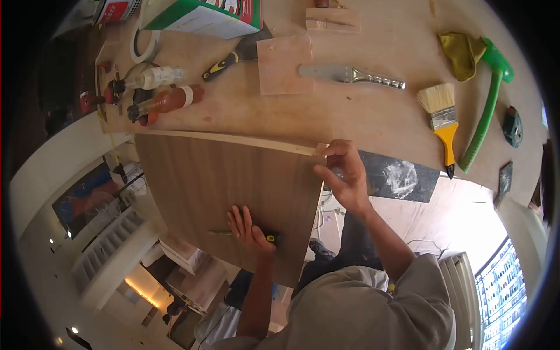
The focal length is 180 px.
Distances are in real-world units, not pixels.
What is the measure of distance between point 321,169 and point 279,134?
147mm

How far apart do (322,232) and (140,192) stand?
2.614m

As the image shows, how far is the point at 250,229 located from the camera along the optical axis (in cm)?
45.3

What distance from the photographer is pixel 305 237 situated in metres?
0.454

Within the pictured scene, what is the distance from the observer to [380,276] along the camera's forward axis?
0.445m

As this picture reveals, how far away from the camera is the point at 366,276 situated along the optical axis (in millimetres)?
450

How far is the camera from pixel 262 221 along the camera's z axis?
1.574 ft

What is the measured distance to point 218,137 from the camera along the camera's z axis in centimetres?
39.1

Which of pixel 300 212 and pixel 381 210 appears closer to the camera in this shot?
pixel 300 212

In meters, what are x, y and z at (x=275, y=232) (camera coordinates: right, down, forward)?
(-0.019, 0.134, 0.485)

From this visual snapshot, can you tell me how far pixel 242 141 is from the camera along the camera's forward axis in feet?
1.213

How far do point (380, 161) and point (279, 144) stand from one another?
507 millimetres

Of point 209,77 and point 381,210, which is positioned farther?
point 381,210

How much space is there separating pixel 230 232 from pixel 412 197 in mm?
783

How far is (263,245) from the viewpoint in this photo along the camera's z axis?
449 mm

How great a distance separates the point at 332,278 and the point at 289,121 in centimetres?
49.1

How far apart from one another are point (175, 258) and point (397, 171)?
2.628 m

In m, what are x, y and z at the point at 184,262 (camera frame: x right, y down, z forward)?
(-1.324, 1.054, 1.983)

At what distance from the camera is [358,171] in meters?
0.298

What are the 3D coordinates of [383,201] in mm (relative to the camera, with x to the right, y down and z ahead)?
(761, 130, 1202)
